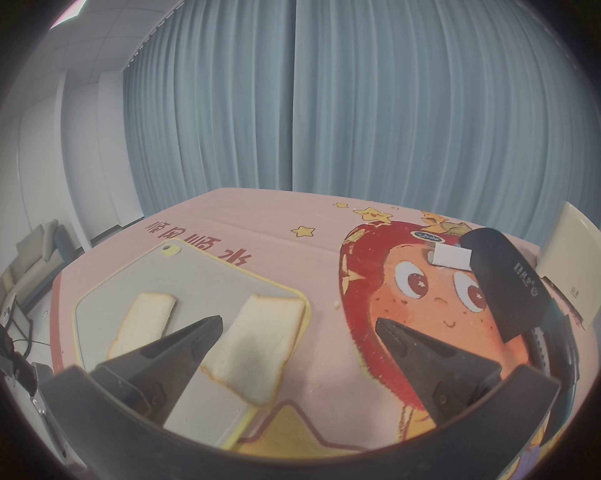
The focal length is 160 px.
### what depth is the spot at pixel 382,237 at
9.4 inches.

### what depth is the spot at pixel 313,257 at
7.7 inches.

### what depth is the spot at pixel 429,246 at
8.3 inches.

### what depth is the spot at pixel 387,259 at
7.5 inches.

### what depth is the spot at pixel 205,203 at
15.8 inches.

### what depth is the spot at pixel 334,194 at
35.9 inches.

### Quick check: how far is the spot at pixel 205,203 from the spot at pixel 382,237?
16.9 inches.

